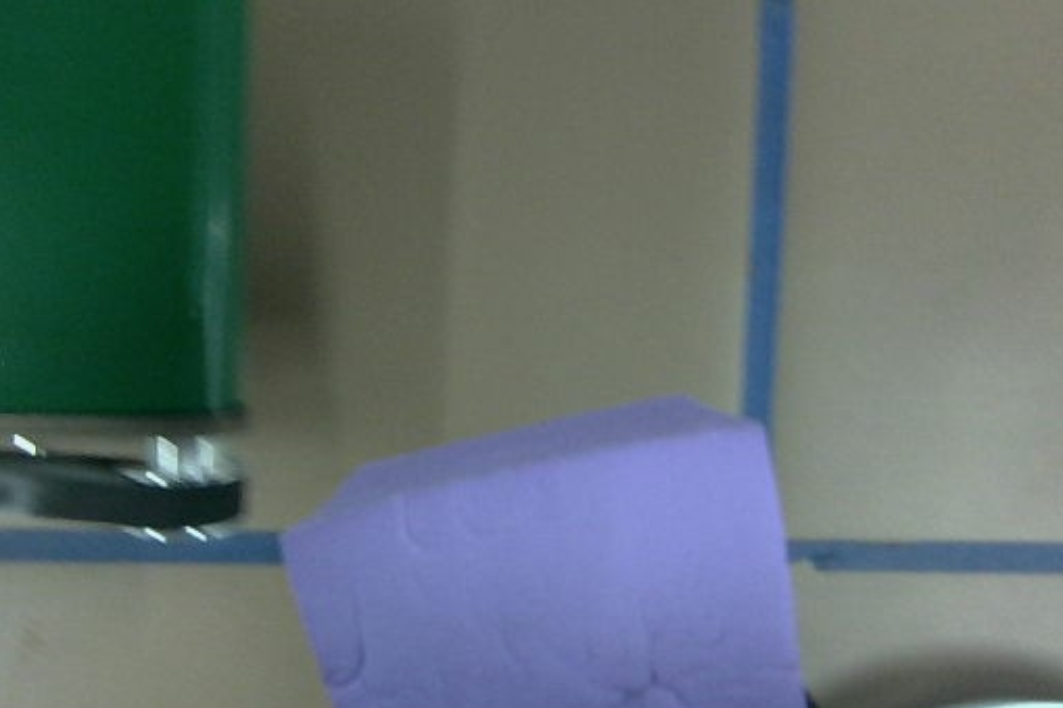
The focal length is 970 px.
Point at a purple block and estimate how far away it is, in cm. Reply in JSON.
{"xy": [548, 606], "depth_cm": 12.1}
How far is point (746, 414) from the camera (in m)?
0.29
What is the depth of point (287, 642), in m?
0.29
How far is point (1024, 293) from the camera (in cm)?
29.3
